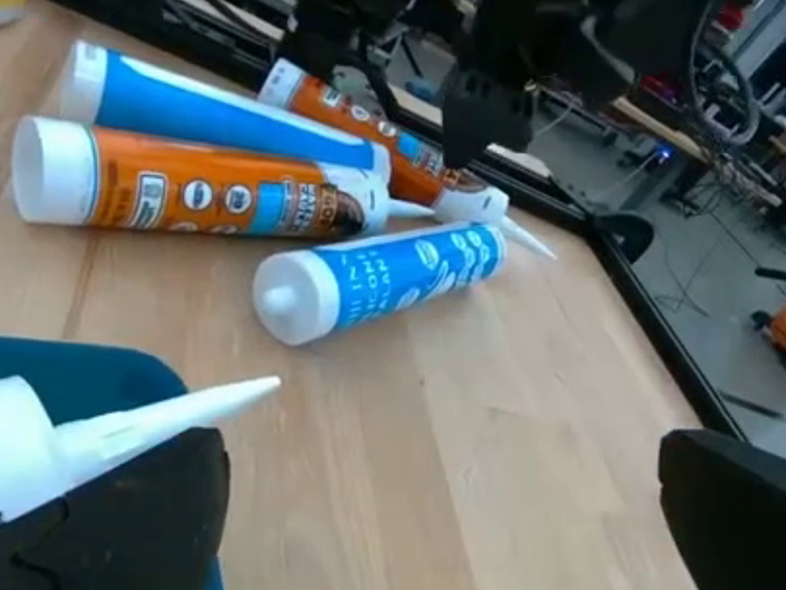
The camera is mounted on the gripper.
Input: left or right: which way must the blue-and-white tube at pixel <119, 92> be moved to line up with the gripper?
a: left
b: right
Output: b
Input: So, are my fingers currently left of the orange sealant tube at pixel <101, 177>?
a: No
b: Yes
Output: a
